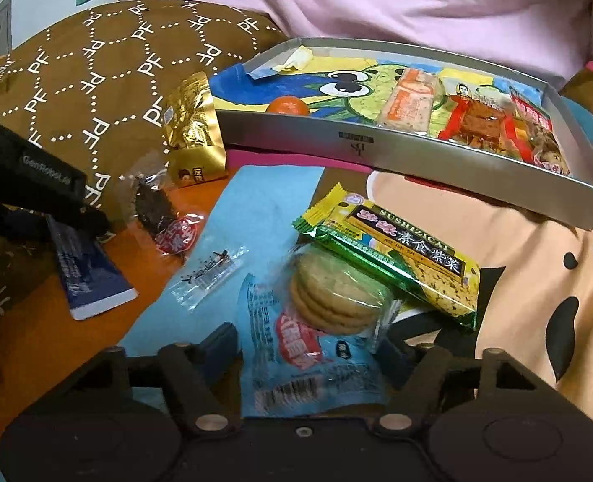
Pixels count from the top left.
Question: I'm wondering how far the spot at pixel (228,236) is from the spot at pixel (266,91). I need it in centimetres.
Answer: Looks like 20.9 centimetres.

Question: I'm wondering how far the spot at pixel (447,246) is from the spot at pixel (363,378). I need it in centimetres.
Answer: Looks like 8.7 centimetres.

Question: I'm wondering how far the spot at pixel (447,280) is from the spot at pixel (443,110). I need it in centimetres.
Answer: Looks like 17.4 centimetres.

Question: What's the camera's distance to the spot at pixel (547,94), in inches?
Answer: Roughly 10.2 inches from the viewpoint.

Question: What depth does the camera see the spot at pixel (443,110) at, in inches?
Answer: The camera is 9.4 inches from the spot at pixel (443,110).

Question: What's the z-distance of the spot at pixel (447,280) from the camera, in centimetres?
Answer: 14.3 centimetres or so.

